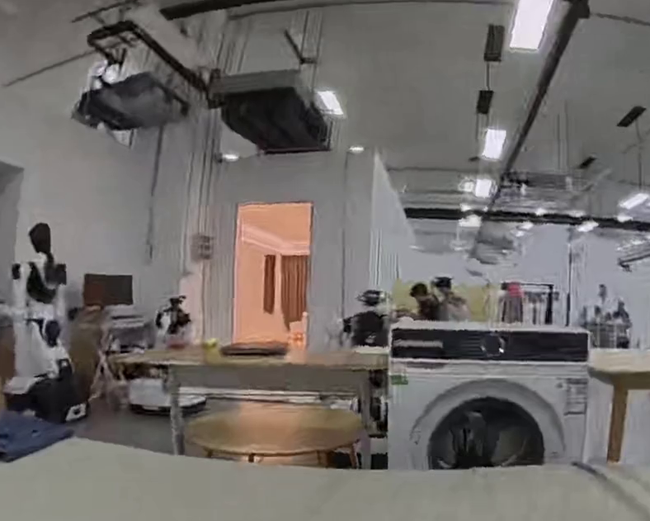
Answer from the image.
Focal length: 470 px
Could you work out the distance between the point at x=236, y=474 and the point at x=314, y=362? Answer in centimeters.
65.7

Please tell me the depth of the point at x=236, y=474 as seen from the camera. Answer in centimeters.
85.3

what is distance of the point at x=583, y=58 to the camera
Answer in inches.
255.5

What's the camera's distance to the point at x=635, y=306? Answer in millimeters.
6372

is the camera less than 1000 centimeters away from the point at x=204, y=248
yes

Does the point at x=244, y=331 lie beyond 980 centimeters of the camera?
no

